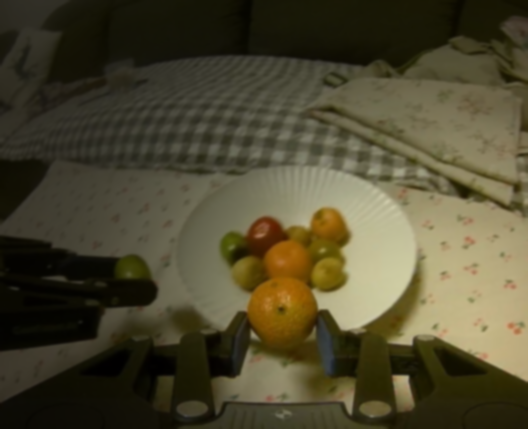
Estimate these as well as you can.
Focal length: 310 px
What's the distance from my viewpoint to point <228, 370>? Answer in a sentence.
I'd say 3.5 in.
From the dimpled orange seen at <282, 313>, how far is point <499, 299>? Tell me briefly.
Roughly 8.8 in in a straight line.
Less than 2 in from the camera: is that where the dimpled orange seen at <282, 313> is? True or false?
False
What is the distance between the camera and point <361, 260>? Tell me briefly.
Maybe 10.6 in.
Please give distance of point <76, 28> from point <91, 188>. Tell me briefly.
About 40.2 in apart.
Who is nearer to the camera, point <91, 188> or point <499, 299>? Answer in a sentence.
Point <499, 299> is closer.
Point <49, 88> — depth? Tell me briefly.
34.2 in.
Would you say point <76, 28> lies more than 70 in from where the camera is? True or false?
False
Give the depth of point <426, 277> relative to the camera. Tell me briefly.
Looks like 10.3 in.
